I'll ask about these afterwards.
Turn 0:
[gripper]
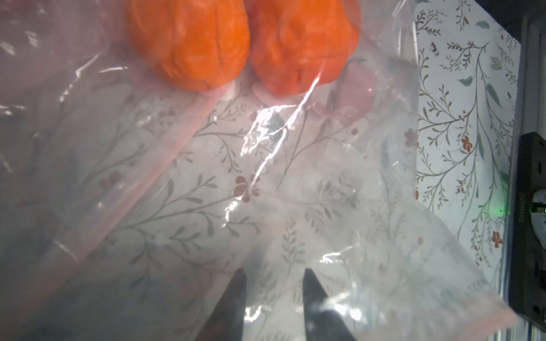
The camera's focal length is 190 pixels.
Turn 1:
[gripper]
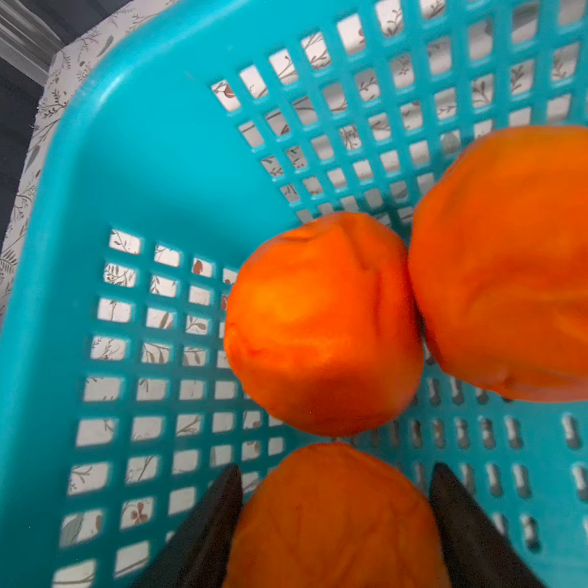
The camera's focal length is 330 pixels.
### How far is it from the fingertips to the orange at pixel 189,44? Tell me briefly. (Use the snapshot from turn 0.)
roughly 4.4 inches

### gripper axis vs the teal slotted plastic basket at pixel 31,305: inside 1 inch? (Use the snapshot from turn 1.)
No

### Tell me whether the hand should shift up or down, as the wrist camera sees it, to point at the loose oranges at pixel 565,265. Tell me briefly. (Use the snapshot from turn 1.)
Nudge it up.

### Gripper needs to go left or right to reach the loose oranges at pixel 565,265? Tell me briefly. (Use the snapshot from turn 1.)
That's right.

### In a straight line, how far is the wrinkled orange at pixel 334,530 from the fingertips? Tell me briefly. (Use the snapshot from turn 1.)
About 1.1 inches.

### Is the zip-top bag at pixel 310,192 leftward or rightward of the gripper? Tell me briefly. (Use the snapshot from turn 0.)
Right.

